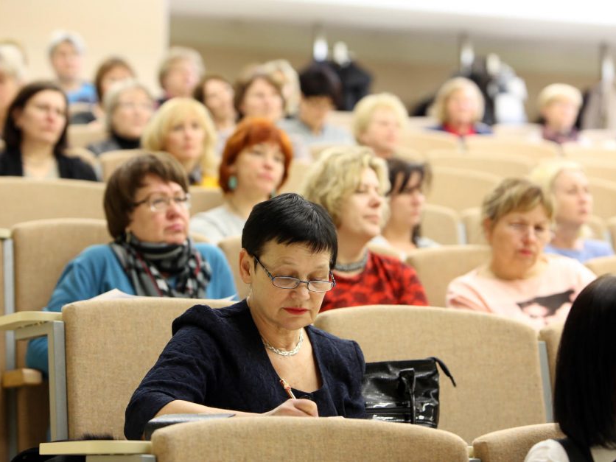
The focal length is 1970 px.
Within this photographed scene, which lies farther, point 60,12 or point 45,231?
point 60,12

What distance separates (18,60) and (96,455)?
6780mm

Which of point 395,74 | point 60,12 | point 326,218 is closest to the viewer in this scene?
point 326,218

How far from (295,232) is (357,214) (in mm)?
2213

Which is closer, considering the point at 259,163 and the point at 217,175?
the point at 259,163

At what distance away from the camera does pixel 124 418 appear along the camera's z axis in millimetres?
4156

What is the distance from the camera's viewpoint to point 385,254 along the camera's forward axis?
6.15 metres

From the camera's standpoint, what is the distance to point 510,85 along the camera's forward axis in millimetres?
18748

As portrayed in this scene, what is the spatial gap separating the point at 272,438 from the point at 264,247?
2.77 feet

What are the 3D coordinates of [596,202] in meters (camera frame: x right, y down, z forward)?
(1.41, -0.14, 9.66)

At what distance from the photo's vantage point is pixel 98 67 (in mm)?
11507

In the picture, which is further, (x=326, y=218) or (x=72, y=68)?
(x=72, y=68)

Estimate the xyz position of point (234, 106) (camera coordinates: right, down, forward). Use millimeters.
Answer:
(-381, -647, 10256)

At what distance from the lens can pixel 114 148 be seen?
29.7 feet

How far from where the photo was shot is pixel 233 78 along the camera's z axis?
73.4 feet

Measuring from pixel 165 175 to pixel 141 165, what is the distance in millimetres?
76

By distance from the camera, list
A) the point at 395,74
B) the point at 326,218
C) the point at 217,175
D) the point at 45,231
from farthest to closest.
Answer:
1. the point at 395,74
2. the point at 217,175
3. the point at 45,231
4. the point at 326,218

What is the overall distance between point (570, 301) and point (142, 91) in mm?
3765

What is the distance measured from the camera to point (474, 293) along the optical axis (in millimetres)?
5854

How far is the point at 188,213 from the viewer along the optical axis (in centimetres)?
545

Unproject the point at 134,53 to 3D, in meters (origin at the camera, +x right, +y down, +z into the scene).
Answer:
(-1.37, -1.40, 15.54)

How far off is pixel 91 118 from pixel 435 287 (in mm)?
5133

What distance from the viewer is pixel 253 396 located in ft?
11.9
